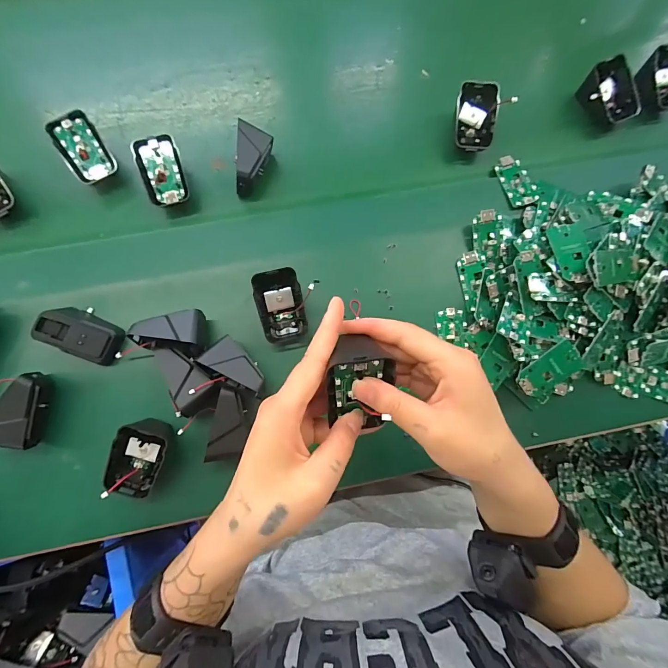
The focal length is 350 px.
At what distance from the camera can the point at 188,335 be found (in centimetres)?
32.7

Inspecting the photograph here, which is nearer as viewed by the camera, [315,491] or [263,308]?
[315,491]

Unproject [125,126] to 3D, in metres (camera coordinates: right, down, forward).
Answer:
(-0.245, -0.245, 0.414)

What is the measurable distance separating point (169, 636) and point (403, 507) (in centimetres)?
25.9

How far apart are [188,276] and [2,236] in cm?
21.0

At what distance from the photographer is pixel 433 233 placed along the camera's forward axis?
40.8 cm

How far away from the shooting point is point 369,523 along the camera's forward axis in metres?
0.37

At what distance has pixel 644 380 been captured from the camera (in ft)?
1.21

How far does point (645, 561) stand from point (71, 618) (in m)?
0.89

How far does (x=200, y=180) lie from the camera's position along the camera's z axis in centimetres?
40.5

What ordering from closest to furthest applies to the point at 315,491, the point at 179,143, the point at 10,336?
the point at 315,491, the point at 10,336, the point at 179,143

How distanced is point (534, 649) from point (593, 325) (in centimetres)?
27.4

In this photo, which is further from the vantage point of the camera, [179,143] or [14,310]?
[179,143]

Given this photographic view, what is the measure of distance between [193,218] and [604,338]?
17.95 inches

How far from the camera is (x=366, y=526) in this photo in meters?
0.37

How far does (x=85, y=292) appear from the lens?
36.9cm

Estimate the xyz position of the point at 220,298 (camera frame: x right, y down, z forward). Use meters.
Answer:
(-0.126, -0.039, 0.390)

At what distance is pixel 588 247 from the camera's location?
0.35 meters

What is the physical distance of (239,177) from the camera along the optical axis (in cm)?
36.5

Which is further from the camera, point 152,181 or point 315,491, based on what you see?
point 152,181

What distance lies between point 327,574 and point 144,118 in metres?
0.53

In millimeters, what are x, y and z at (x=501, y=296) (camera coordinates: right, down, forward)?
(174, -39, 365)

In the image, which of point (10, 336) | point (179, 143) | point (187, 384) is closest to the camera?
point (187, 384)
